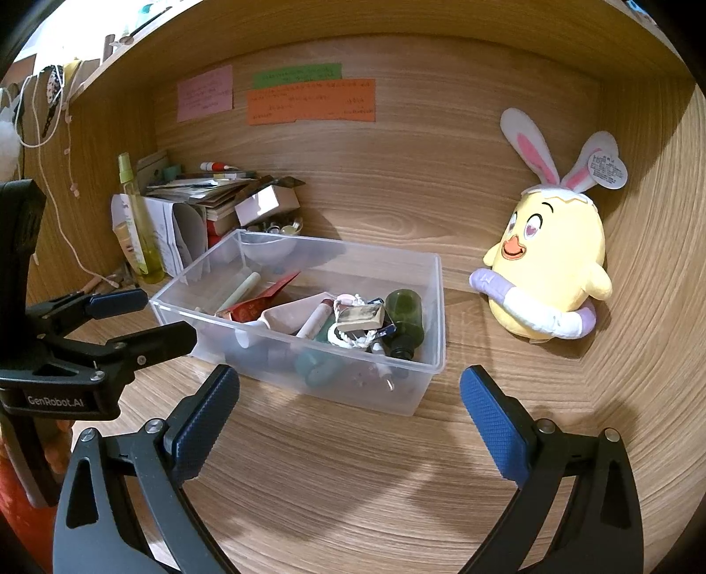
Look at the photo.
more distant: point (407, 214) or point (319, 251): point (407, 214)
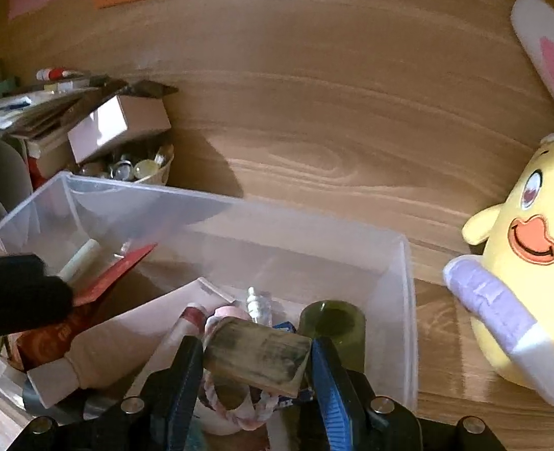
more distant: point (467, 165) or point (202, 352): point (467, 165)
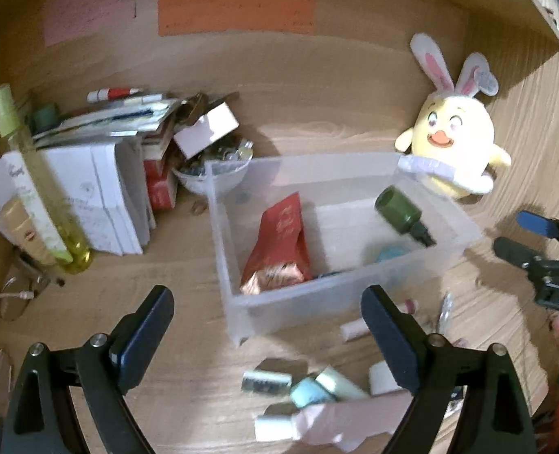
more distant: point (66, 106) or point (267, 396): point (66, 106)
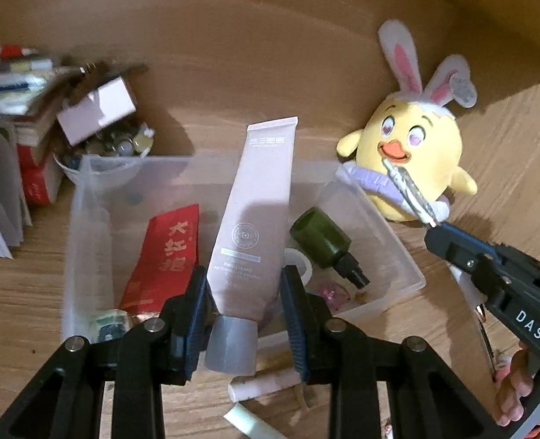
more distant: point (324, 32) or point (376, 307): point (324, 32)
